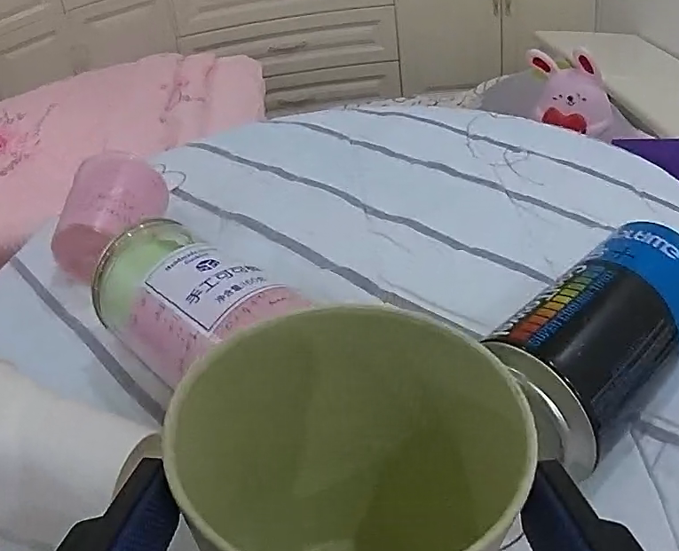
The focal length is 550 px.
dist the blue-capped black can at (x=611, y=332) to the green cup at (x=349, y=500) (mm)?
approximately 105 mm
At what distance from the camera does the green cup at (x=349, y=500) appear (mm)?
approximately 155 mm
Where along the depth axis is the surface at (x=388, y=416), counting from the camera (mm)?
approximately 142 mm
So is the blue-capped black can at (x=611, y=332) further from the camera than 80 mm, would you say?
yep
